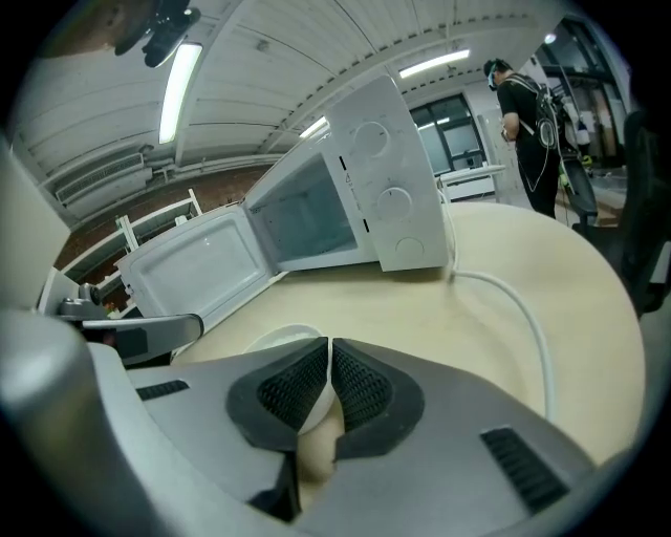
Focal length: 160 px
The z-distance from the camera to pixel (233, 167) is 8.4 feet.
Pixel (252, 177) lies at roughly 10.0 feet from the camera.
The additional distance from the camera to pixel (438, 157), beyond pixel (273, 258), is 8.2 feet.
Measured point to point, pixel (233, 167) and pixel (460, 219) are 12.2 feet apart.
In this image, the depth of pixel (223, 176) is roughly 8.5 feet.
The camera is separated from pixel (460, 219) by 1.1 feet.
